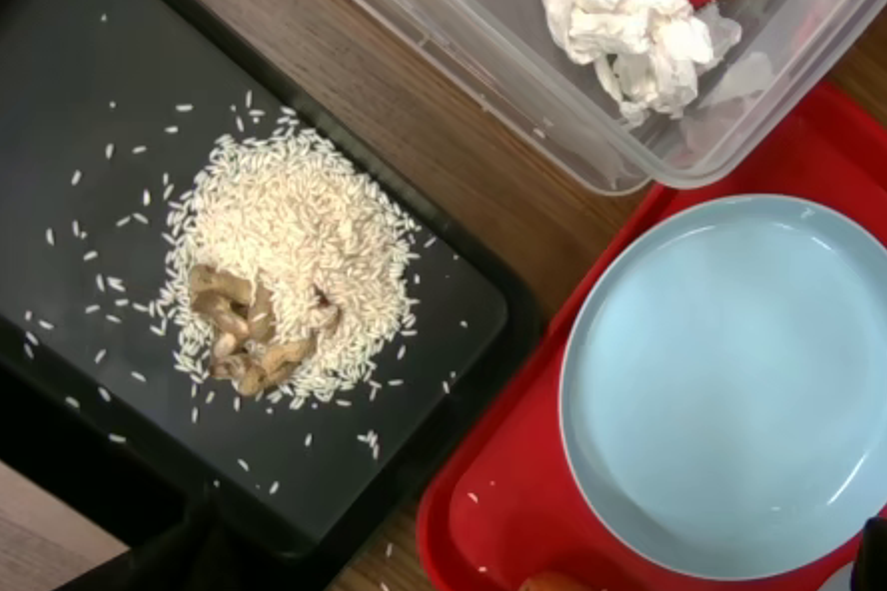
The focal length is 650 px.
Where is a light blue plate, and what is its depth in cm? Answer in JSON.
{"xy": [750, 368], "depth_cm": 32.3}
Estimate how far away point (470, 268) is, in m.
0.302
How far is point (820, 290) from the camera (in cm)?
32.1
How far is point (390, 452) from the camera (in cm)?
30.8
